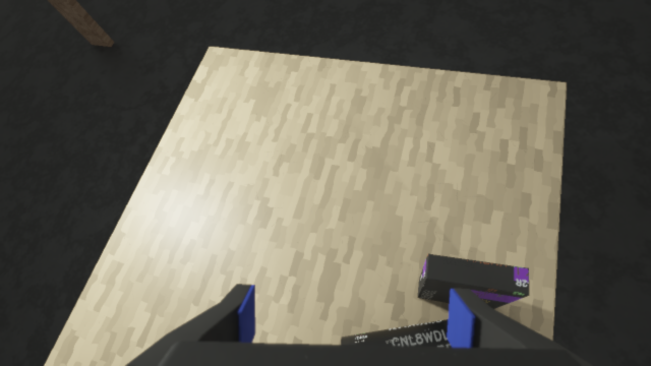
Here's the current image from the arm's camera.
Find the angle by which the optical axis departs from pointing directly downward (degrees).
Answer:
26 deg
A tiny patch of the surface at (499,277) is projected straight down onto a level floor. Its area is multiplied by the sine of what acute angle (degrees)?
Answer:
90 deg
